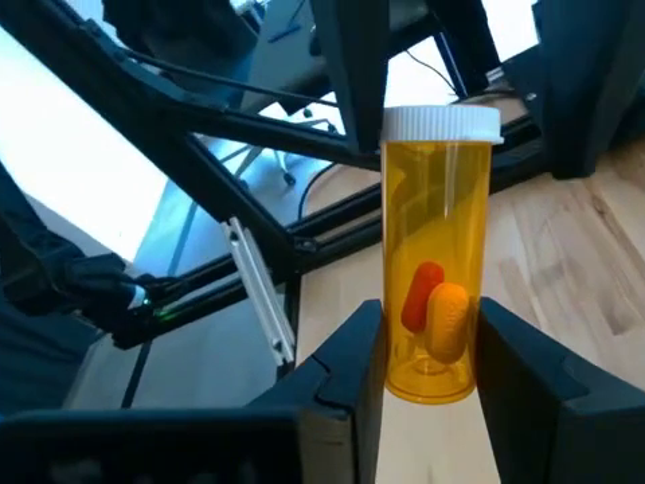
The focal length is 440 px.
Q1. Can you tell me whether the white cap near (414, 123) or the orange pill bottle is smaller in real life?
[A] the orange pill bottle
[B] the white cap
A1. B

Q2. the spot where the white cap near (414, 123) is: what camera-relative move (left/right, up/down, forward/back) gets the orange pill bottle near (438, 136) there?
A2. left by 5 mm, up by 3 mm, forward by 1 mm

